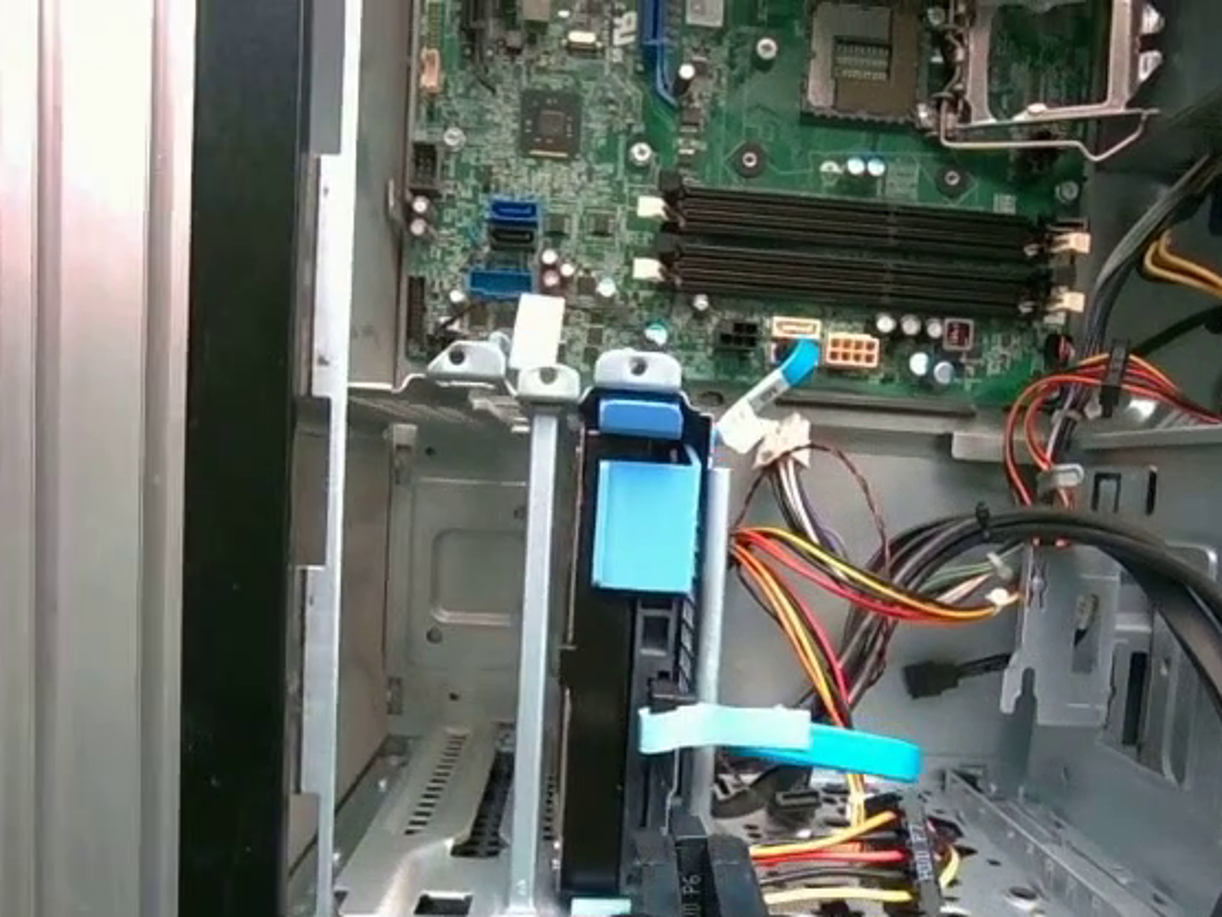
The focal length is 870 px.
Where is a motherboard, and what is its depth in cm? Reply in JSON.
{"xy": [717, 174], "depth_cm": 30.9}
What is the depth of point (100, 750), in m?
0.333
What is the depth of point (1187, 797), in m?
0.248
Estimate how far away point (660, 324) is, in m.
0.310
